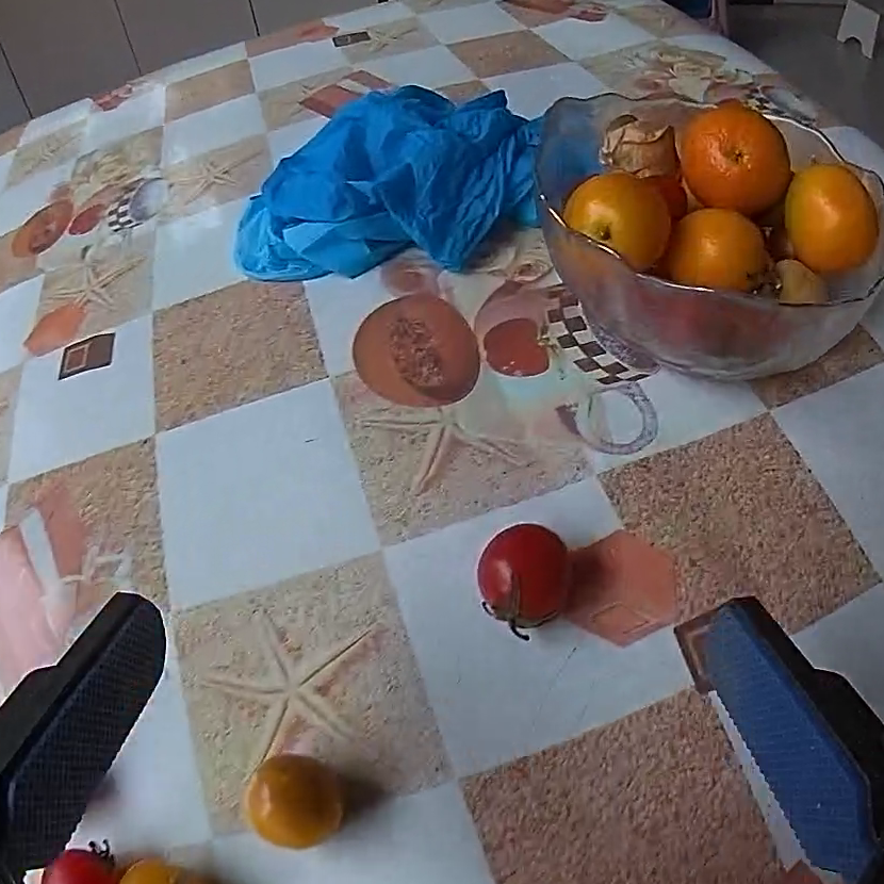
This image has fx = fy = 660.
As a diptych made by cutting this image in two, which panel omits the orange located at column 732, row 151, left or right?
left

Which piece, right or left, would the orange located at column 732, row 151 land in if the picture were sliced top to bottom at a point between the red tomato located at column 524, row 565 and the orange located at column 732, row 151?
right

